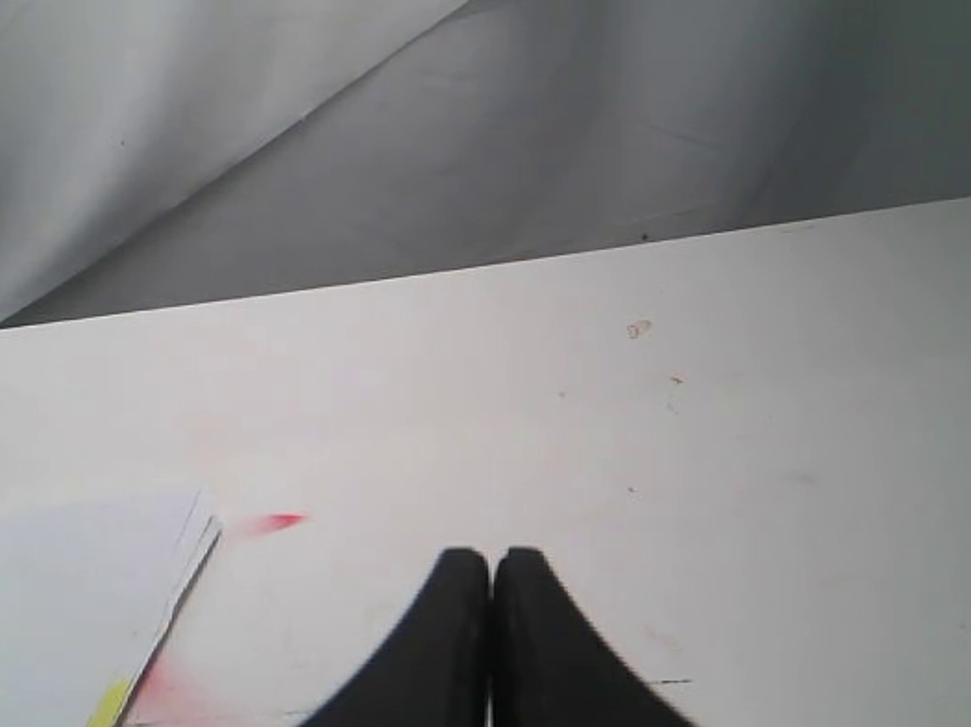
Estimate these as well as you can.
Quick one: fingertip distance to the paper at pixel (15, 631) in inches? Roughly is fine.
14in
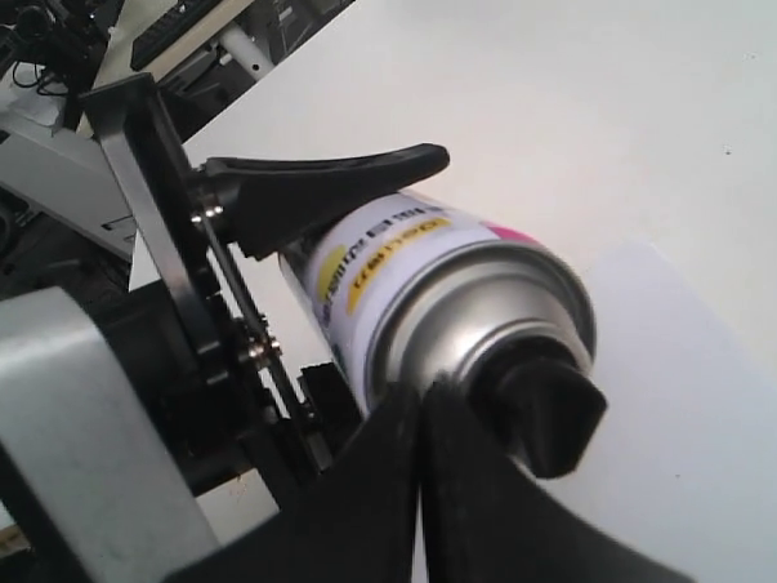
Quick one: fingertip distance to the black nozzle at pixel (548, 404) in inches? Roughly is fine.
1in
